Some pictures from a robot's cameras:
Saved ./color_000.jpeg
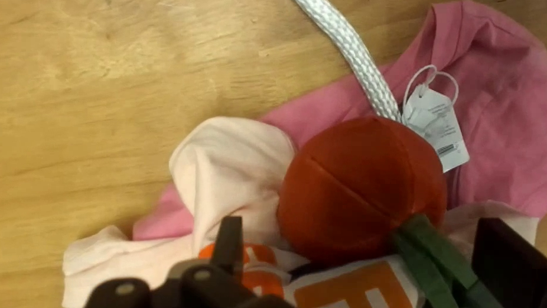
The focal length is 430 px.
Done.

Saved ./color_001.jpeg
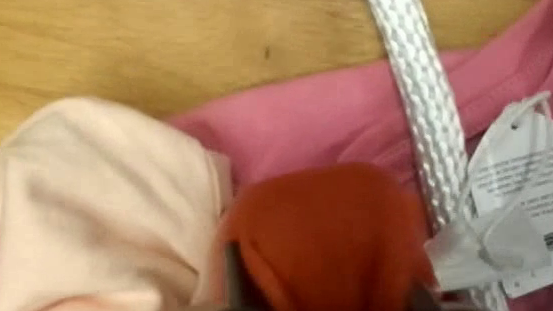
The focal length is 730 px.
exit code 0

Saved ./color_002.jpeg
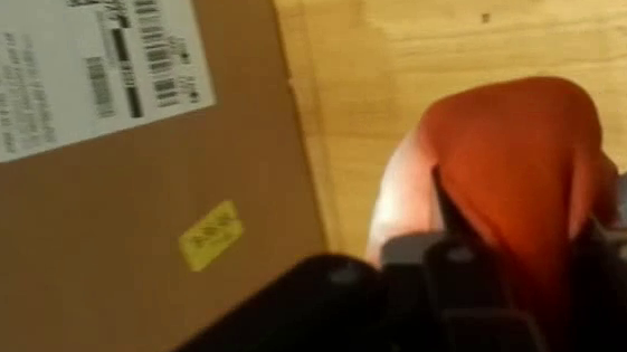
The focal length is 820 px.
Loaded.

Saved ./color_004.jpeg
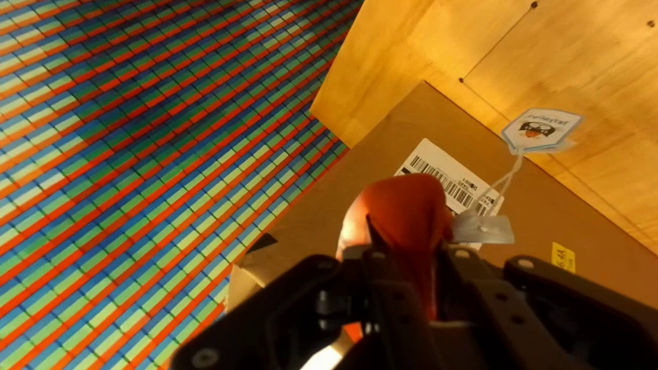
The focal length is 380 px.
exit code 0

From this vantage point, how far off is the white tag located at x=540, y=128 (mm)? approximately 383mm
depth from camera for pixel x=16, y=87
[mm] approximately 711mm
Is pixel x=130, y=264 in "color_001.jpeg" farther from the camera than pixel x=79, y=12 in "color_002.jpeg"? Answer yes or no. no
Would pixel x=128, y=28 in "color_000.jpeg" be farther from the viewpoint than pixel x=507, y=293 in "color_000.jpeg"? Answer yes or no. yes
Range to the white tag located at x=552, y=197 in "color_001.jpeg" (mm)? approximately 216mm
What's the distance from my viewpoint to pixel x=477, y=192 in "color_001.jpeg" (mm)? approximately 215mm
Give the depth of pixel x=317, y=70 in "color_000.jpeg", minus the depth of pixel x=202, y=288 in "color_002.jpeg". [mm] -266mm
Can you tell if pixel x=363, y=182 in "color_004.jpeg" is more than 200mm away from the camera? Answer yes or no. yes
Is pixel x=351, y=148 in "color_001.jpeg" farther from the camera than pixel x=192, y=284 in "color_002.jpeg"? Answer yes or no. no
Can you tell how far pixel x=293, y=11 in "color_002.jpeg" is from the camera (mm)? approximately 590mm
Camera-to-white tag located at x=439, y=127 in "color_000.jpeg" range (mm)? approximately 244mm
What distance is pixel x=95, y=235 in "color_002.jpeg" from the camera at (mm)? approximately 466mm
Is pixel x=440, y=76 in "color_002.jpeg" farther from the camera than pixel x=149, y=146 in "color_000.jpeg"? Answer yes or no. yes
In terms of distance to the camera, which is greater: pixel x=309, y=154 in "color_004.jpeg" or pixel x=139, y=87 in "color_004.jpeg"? pixel x=309, y=154 in "color_004.jpeg"
